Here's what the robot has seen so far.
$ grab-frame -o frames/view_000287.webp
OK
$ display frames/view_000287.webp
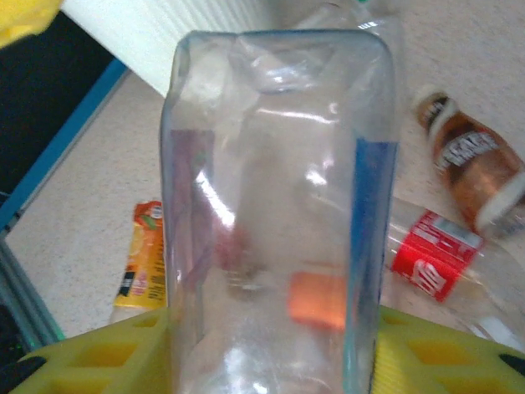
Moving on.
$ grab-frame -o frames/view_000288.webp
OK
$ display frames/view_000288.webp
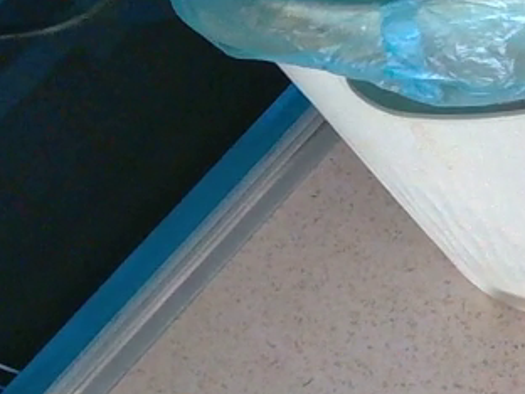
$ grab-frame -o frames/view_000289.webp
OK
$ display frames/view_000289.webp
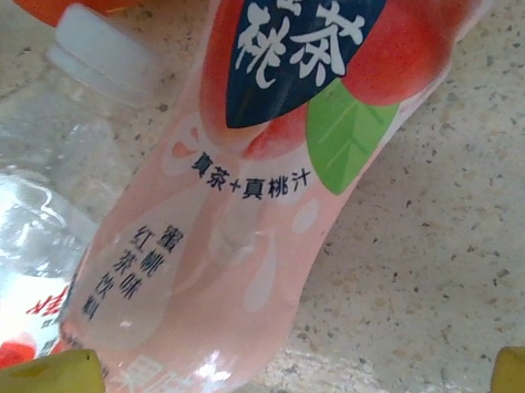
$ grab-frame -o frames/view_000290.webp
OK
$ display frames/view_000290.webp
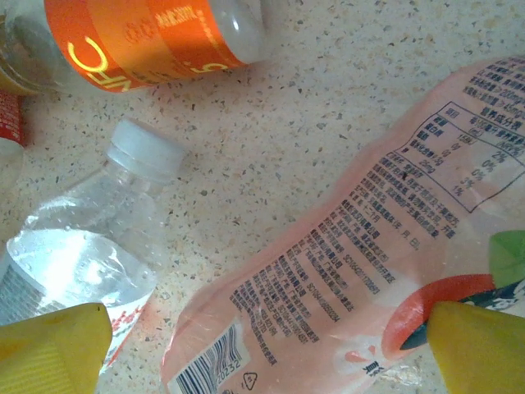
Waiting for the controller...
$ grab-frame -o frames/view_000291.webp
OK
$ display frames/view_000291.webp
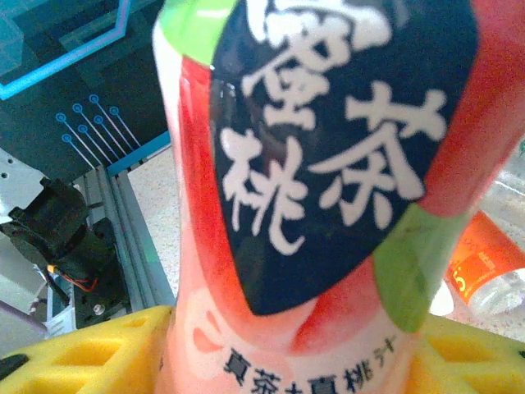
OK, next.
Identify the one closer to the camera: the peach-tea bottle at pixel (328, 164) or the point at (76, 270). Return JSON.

{"value": "peach-tea bottle at pixel (328, 164)"}

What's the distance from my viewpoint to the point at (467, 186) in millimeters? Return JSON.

{"value_mm": 49}

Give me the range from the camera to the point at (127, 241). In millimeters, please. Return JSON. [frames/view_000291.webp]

{"value_mm": 503}

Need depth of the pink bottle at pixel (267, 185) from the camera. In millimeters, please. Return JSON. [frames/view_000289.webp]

{"value_mm": 98}

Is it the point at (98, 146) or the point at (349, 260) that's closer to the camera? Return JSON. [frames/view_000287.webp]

{"value": "point at (349, 260)"}

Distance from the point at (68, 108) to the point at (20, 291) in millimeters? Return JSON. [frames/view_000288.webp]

{"value_mm": 167}

